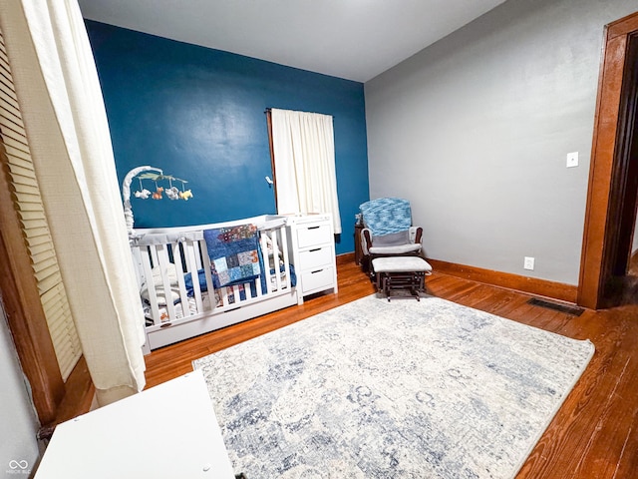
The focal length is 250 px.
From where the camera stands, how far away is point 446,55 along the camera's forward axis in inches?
101

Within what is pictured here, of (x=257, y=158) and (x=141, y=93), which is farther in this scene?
(x=257, y=158)

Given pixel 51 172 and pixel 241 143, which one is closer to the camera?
pixel 51 172

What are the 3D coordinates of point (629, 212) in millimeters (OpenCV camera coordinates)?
(2460, -217, 1996)

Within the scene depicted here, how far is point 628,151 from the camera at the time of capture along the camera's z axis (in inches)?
70.5

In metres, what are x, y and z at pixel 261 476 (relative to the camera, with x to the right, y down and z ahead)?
(-0.21, 0.86, 0.92)

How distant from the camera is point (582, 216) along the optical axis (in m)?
1.92

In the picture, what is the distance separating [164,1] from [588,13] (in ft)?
9.88

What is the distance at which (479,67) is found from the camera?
7.70ft

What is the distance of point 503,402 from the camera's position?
116 cm

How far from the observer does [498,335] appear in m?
1.66

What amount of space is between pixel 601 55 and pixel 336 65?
7.51 feet

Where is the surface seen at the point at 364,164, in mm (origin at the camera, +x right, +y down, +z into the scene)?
(663, -1100, 3684)

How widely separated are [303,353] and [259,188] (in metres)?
1.94

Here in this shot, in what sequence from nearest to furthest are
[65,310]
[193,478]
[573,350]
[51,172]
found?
[193,478], [51,172], [65,310], [573,350]

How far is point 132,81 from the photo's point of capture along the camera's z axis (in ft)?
7.23

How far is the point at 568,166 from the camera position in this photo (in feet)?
6.37

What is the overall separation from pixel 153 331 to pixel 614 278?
392 cm

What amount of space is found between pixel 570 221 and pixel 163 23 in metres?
3.66

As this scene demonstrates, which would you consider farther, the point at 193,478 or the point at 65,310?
the point at 65,310

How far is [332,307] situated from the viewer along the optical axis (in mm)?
2277

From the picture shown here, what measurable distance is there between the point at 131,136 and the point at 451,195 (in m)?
3.19

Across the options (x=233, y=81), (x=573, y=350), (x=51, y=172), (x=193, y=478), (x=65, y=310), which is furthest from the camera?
(x=233, y=81)
